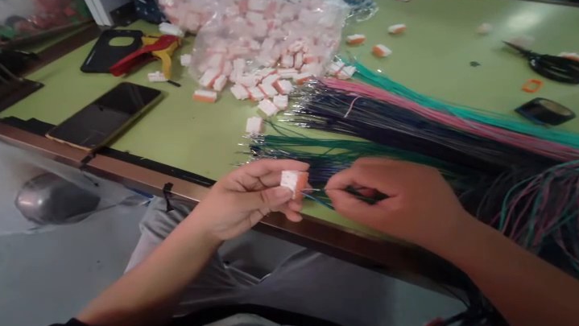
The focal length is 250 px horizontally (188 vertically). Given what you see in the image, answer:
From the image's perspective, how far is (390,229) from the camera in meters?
0.193

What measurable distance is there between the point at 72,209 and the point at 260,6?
0.627m

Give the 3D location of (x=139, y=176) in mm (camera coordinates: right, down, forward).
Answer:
(-175, 21, 268)

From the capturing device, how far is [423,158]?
14.29 inches

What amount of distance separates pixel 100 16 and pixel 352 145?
1.888ft

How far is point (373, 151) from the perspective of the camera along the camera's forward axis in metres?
0.361

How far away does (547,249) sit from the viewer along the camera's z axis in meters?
0.288

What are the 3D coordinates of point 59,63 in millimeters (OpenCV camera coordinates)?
(-396, -230, 382)

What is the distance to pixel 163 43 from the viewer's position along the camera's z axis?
1.390 feet

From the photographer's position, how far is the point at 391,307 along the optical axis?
41.2 cm

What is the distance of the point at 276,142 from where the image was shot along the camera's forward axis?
34.4 centimetres

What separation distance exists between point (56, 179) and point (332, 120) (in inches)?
19.97

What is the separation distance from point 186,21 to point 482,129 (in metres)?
0.512

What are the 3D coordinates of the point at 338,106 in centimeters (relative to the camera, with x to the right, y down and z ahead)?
(6.6, -10.5, 39.5)

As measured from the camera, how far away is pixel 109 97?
815mm

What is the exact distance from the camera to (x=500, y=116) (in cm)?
44.9
